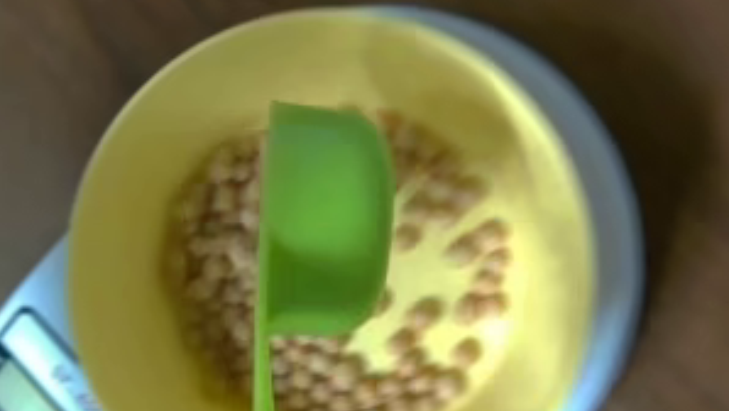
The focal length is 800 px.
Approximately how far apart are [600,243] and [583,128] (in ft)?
0.102

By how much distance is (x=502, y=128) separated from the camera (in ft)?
0.614

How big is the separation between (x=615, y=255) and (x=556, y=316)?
0.039 m

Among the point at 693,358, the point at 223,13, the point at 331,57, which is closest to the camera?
the point at 331,57

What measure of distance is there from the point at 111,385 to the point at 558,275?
0.108 m

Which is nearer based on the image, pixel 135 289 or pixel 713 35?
pixel 135 289

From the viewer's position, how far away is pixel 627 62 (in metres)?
0.255

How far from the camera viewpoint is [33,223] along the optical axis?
275 mm

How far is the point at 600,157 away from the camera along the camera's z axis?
0.219m

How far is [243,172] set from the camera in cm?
21.7

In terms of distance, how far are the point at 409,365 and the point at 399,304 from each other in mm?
16

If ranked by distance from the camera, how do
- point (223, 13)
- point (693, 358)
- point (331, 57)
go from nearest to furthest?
point (331, 57) → point (693, 358) → point (223, 13)

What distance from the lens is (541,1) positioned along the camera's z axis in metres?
0.260

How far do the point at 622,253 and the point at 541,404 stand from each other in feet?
0.195

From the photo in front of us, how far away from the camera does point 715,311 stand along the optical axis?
0.247m

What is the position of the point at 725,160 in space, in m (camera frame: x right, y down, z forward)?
(0.104, -0.012, 0.250)

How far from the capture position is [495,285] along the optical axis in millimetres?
209

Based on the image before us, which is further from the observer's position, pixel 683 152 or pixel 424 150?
pixel 683 152

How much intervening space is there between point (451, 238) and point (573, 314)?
1.80 inches

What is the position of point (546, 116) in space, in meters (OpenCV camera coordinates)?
(0.047, -0.023, 0.218)

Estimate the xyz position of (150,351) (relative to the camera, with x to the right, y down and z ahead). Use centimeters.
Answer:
(-5.6, 3.8, 20.1)

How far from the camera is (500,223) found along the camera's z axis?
0.690 feet

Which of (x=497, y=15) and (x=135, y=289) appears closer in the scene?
(x=135, y=289)
